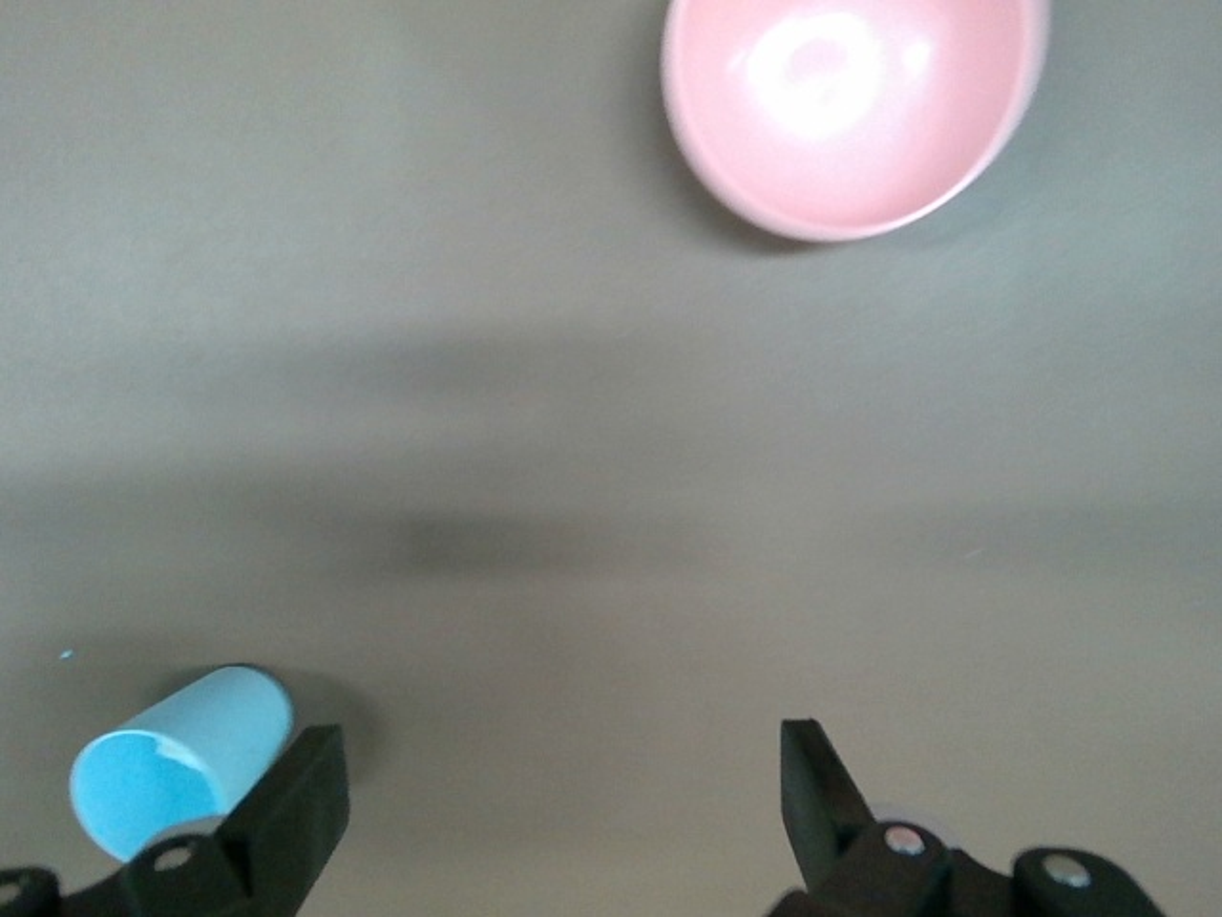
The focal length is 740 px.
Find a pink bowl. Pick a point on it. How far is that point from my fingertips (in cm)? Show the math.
Where the fingertips would meet: pixel (566, 730), depth ≈ 16.4 cm
Pink bowl: pixel (854, 106), depth ≈ 31.3 cm
Forward = object depth - fingertip depth = 31.3 - 16.4 = 14.9 cm
Right of the fingertips ≈ 11.3 cm
Down from the fingertips ≈ -21.1 cm
Straight-line distance = sqrt(forward^2 + right^2 + down^2) = sqrt(14.9^2 + 11.3^2 + (-21.1)^2) = 28.2 cm
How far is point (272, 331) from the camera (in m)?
0.370
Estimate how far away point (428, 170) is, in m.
0.344
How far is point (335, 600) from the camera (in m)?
0.402
